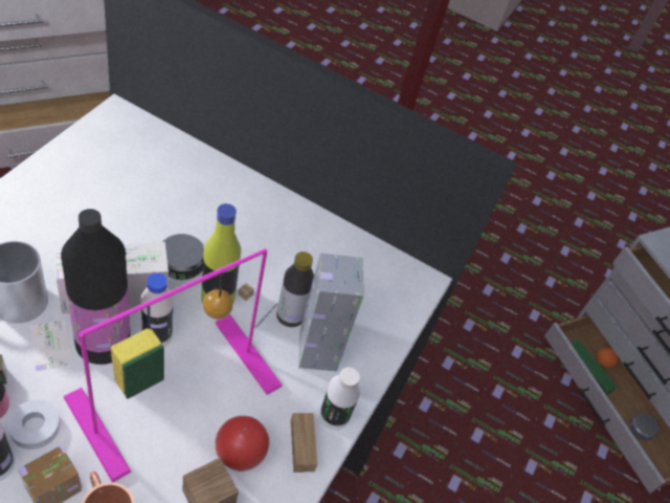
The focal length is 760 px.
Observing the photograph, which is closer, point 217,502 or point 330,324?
point 217,502

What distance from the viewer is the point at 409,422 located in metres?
2.318

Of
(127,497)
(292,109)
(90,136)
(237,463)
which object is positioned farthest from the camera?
(90,136)

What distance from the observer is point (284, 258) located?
142.0 cm

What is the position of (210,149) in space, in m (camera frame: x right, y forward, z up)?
(-0.255, 1.564, 0.210)

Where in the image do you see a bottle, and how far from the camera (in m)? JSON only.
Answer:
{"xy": [95, 285], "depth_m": 1.054}

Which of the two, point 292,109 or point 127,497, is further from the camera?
point 292,109

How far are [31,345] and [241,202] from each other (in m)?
0.473

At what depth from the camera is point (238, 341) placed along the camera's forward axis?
127.7cm

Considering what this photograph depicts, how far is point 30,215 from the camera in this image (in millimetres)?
1379

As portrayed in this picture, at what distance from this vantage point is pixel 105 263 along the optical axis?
1041 mm

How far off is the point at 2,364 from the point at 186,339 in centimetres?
28.5

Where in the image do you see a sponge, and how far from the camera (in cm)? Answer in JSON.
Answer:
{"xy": [138, 363], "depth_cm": 99.1}

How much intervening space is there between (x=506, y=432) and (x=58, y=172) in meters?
1.564

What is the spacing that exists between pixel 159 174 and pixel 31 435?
0.579 m

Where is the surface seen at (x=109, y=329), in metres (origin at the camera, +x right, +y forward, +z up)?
(-0.341, 1.149, -0.118)

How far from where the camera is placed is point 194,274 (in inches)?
52.87

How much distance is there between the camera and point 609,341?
98.59 inches

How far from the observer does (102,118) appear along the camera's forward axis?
1.563 meters
